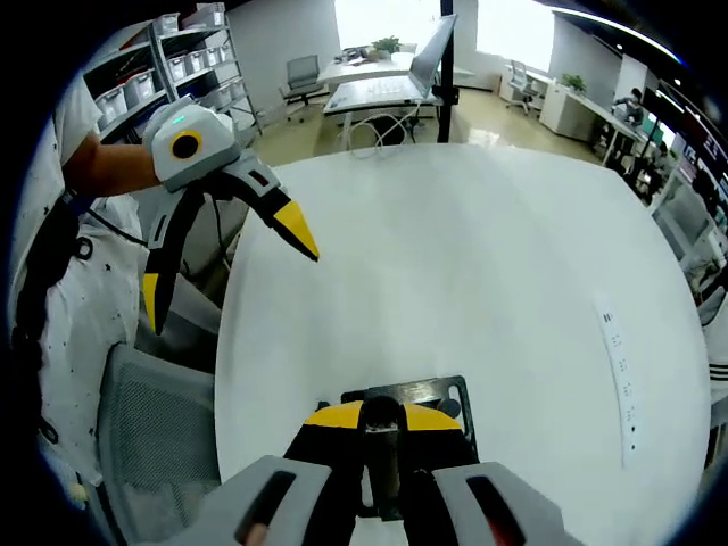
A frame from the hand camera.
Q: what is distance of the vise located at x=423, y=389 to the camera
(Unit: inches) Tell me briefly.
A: The depth of the vise located at x=423, y=389 is 8.2 inches.
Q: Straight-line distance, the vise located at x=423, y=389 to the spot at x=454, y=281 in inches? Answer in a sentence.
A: Measured in 3D, the distance from the vise located at x=423, y=389 to the spot at x=454, y=281 is 6.3 inches.
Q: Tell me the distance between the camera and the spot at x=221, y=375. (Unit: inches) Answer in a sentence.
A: In this image, the depth of the spot at x=221, y=375 is roughly 10.5 inches.
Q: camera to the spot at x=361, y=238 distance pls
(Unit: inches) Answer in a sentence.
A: The spot at x=361, y=238 has a depth from the camera of 14.1 inches.
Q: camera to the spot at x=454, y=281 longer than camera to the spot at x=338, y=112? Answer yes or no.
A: No
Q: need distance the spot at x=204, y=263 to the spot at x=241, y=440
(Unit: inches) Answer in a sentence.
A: The spot at x=204, y=263 and the spot at x=241, y=440 sit about 33.9 inches from each other.
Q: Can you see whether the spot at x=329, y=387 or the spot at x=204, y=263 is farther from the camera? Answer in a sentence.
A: As for the spot at x=329, y=387 and the spot at x=204, y=263, the farther away is the spot at x=204, y=263.
